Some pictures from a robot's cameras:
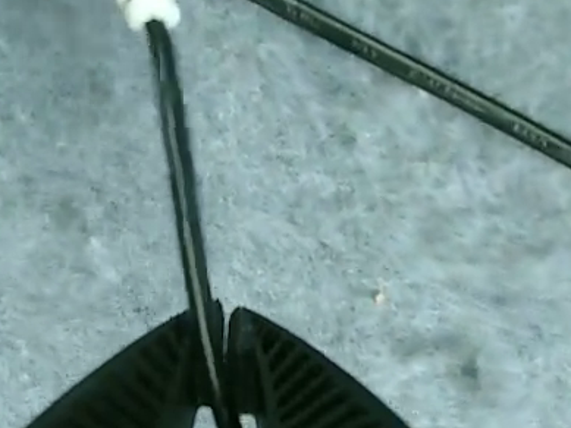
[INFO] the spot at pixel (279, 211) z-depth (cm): 16.6
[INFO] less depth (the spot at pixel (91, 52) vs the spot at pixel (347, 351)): spot at pixel (91, 52)
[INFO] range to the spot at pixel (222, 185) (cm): 16.5
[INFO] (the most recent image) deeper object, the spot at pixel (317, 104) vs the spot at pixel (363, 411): spot at pixel (317, 104)
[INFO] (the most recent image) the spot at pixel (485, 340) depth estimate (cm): 17.6
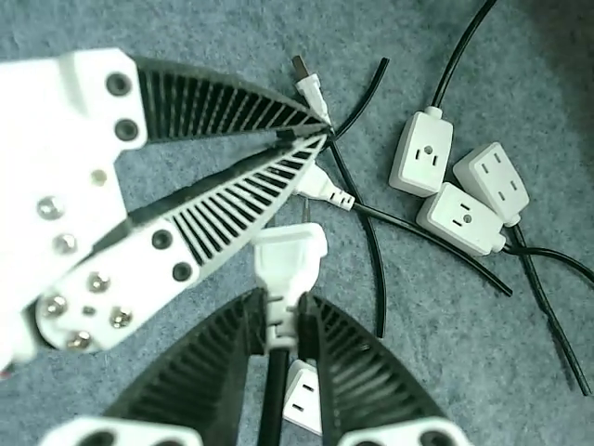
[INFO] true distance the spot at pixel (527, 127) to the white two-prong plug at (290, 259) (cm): 26.2
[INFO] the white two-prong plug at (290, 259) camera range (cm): 11.7
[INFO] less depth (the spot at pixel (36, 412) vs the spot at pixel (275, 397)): spot at pixel (275, 397)
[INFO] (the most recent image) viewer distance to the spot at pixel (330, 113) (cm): 27.4
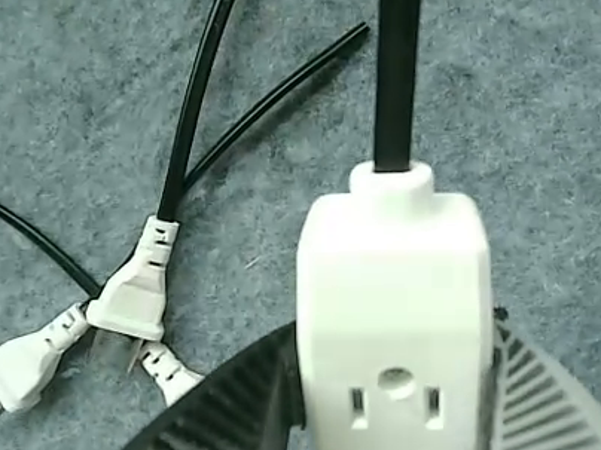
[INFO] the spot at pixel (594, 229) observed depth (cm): 20.3
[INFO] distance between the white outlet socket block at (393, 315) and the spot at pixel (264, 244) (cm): 11.9
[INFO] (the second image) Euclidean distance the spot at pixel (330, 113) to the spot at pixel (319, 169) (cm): 4.3
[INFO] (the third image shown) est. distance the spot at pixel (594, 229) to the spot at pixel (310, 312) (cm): 13.0
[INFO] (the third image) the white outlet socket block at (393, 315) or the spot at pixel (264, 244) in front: white outlet socket block at (393, 315)
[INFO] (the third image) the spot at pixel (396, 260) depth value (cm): 10.6
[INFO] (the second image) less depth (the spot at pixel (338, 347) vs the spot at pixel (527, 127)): spot at pixel (338, 347)
